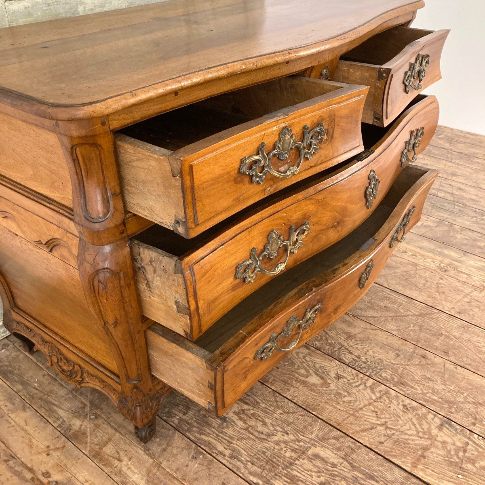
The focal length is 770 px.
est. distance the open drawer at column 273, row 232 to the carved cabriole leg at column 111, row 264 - 0.37 m
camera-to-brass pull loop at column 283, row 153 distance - 1.57 m
